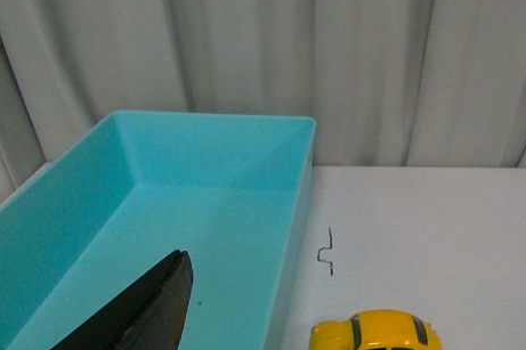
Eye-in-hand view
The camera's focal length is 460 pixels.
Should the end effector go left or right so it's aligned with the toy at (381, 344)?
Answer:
Right.
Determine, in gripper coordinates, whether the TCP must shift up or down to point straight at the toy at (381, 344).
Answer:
Down.
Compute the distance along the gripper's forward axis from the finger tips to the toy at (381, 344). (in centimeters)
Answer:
14.5 cm.
